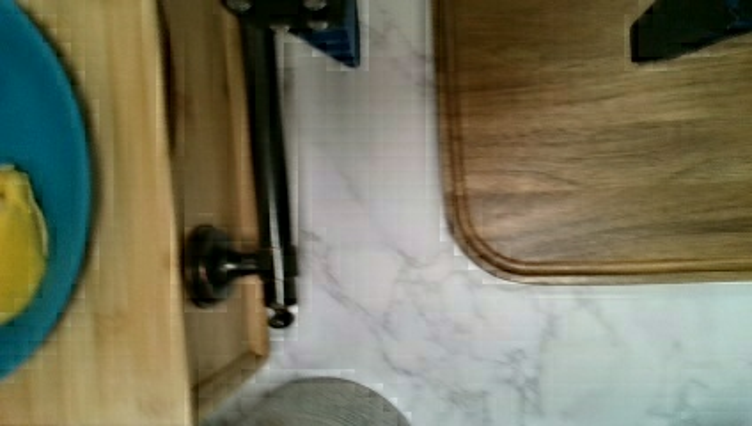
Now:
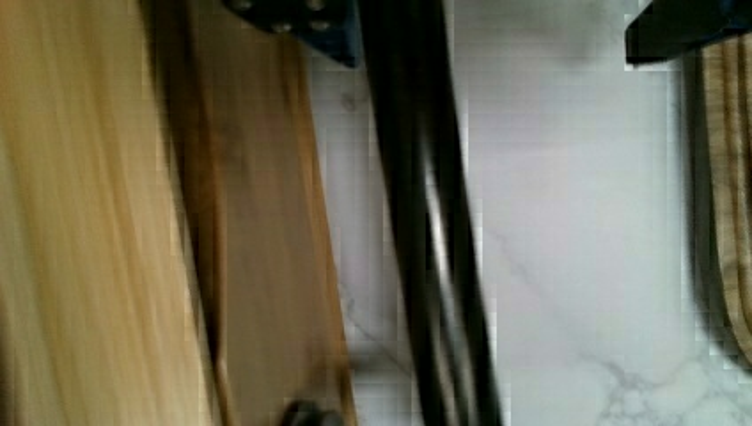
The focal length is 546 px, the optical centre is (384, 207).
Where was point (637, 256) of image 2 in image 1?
[416, 192]
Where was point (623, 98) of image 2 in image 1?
[411, 108]
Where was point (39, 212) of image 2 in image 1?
[119, 112]
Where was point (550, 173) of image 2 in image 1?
[374, 145]
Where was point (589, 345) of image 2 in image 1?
[390, 240]
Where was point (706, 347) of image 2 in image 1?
[451, 244]
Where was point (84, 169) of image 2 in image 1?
[136, 98]
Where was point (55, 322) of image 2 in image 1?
[120, 151]
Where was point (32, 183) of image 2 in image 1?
[118, 102]
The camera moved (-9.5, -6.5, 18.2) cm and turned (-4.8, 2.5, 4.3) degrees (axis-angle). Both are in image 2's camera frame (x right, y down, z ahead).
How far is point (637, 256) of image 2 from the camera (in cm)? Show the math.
Same point in image 1: (416, 192)
Lens distortion: small
Corrected for the turn = (416, 192) rotated by (4.8, -2.5, -4.3) degrees = (389, 145)
Disparity in x = 389 - 637 = -248 px
Pixels from centre = 389 - 384 = 5 px
Depth = (focal length · move right - pixels from centre · move ahead) / disparity = (546 · (-9.5) - 5 · 18.2) / (-248) = (-5187 - 91) / (-248) = -5278 / (-248) = 21.3 cm
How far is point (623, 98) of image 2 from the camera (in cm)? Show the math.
Same point in image 1: (411, 108)
Lens distortion: small
Corrected for the turn = (411, 108) rotated by (4.8, -2.5, -4.3) degrees = (378, 59)
Disparity in x = 378 - 623 = -245 px
Pixels from centre = 378 - 384 = -6 px
Depth = (focal length · move right - pixels from centre · move ahead) / disparity = (546 · (-9.5) - (-6) · 18.2) / (-245) = (-5187 - (-109.2)) / (-245) = -5077.8 / (-245) = 20.7 cm
